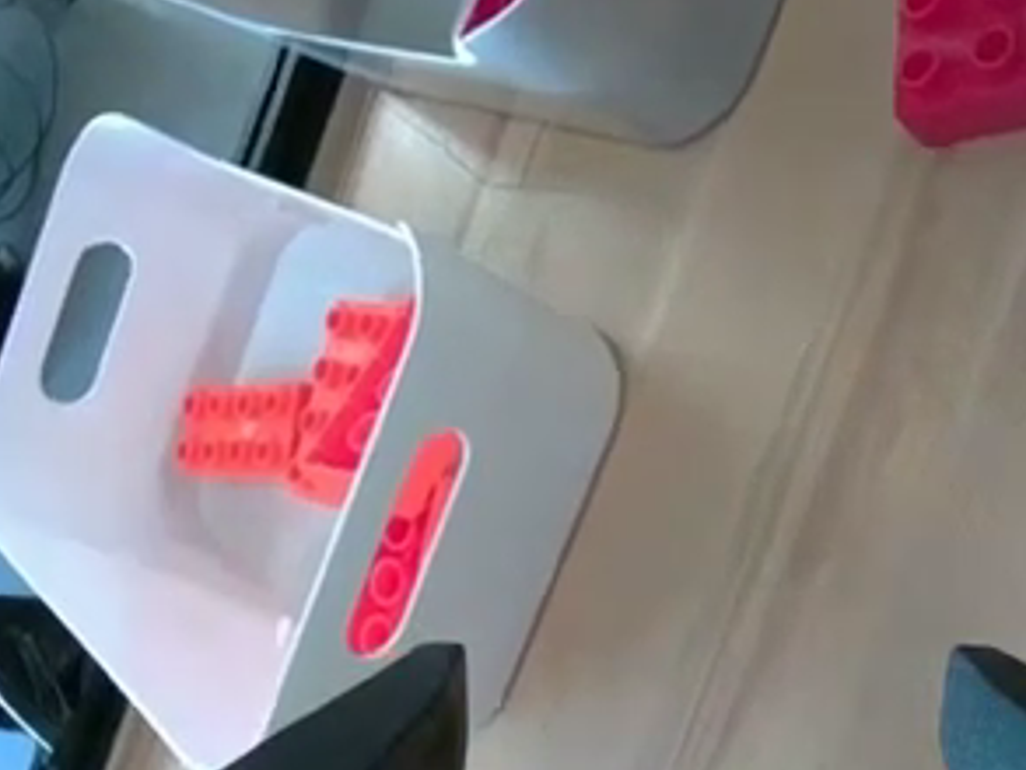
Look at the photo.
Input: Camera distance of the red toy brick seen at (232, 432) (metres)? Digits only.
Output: 0.373
